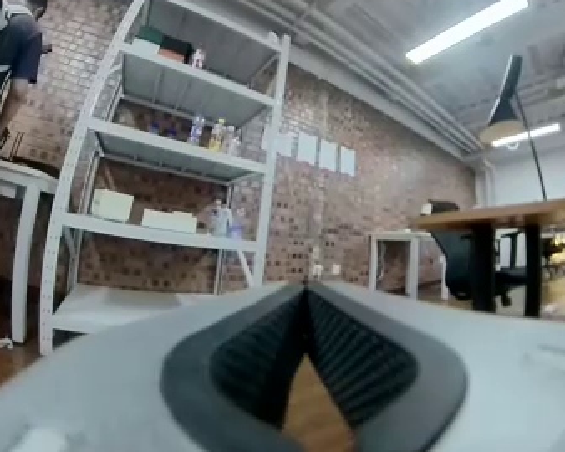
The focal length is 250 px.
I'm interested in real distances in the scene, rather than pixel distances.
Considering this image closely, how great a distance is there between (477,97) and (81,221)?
4376 millimetres

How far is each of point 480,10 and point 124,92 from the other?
260.8 centimetres

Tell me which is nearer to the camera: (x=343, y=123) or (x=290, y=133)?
(x=290, y=133)

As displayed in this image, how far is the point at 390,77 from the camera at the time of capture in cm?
227.5

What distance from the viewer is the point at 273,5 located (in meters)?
1.502

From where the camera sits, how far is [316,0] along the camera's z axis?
1.646 metres

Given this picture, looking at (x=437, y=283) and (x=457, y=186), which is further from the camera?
(x=457, y=186)

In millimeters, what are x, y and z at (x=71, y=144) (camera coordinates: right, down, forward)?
(-850, -275, 802)

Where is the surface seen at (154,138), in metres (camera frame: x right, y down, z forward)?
(-0.554, -0.355, 0.968)

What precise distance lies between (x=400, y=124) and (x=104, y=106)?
3.135 m

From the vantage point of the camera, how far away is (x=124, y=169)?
137.1cm

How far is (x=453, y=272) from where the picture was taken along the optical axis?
1.463 metres

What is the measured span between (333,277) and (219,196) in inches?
48.02

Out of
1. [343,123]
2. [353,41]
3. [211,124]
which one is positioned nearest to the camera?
[211,124]

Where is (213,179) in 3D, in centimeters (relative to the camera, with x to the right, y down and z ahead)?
(-47.0, -29.9, 165.3)

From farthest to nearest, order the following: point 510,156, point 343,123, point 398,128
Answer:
point 510,156 → point 398,128 → point 343,123

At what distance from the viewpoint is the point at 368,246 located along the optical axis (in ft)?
8.187

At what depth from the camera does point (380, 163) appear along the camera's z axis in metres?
2.605

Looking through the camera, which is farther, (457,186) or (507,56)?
(457,186)

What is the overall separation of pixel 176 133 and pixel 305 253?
1.338 m

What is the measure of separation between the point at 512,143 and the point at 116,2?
5347mm

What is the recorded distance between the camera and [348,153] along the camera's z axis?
92.28 inches

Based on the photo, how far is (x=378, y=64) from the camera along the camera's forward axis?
2.132 m
